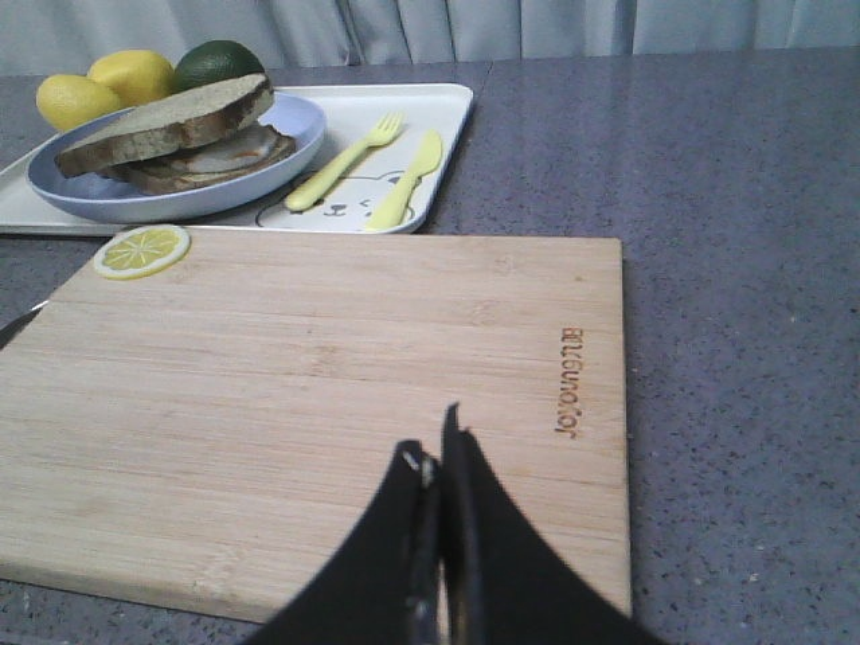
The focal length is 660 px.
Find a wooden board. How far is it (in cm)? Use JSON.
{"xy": [207, 413], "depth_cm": 30.6}
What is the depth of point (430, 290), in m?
0.362
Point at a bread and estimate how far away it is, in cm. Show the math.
Location: (195, 117)
Endpoints: (56, 157), (273, 95)
Size in pixels = √((273 - 56)² + (157 - 95)²) = 226 px
Physical size ≈ 16.1 cm
Distance from the camera = focal length · physical size / size in pixels = 660 · 16.1 / 226 = 47.0 cm
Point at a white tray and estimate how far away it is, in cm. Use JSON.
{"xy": [437, 106], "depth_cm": 60.7}
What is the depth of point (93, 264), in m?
0.413
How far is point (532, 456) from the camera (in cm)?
26.7
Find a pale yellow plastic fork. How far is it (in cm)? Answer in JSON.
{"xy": [303, 198], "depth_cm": 47.8}
